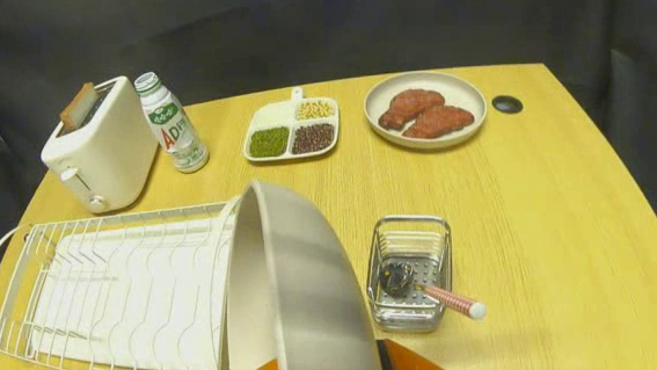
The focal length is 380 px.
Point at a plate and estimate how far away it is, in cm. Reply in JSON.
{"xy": [458, 92], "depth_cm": 63.4}
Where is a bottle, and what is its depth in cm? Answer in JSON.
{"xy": [169, 121], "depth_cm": 51.7}
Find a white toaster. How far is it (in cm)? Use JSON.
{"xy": [96, 156], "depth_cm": 47.2}
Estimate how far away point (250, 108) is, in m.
0.717
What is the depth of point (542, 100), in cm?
62.4
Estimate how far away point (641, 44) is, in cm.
64.8
